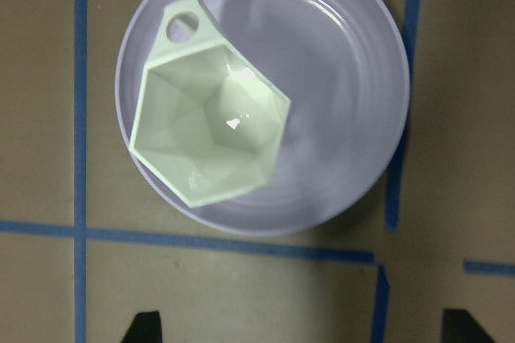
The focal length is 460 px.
In the gripper's frame of reference, is the plate at <298, 11> up or down from the jaws' axis, and how much? Tell me briefly. Answer: 137 millimetres up.
